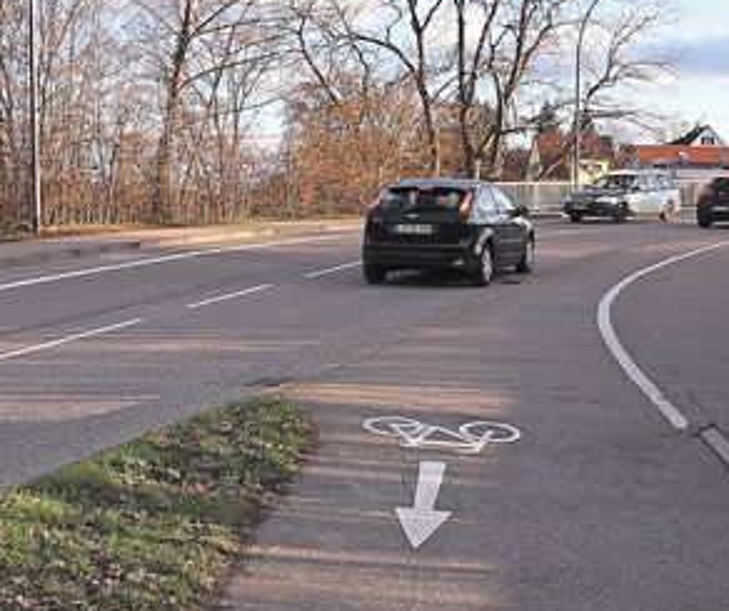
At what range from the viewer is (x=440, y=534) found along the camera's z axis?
698 cm

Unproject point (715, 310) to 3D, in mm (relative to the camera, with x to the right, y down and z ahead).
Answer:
(4891, 77, 18980)

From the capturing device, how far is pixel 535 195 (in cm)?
5732

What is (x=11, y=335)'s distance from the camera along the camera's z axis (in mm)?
14577

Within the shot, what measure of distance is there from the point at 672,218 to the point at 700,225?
24.2 feet

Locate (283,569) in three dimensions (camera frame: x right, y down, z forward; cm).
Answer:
(-38, 123, 619)

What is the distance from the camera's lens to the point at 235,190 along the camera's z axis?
160 ft

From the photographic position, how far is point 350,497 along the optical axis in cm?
772

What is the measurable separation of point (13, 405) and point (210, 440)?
7.88 feet

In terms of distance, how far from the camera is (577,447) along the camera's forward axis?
30.8ft

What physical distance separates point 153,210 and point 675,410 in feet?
108

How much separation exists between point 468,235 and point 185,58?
25.2 m

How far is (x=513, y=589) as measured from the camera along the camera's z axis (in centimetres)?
604

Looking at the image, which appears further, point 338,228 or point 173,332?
point 338,228

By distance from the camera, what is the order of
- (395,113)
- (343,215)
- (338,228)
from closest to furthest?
(338,228)
(343,215)
(395,113)

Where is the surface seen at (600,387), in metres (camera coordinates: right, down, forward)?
(2.09, 0.74, 12.02)

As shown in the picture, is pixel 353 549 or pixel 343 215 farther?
pixel 343 215

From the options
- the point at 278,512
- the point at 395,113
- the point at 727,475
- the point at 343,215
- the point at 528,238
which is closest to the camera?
the point at 278,512

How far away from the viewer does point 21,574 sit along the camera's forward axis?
5.61m

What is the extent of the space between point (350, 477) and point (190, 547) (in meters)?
2.08

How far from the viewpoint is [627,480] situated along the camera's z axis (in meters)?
8.39

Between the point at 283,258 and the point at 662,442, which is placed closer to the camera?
the point at 662,442

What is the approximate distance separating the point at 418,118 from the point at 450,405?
50583mm
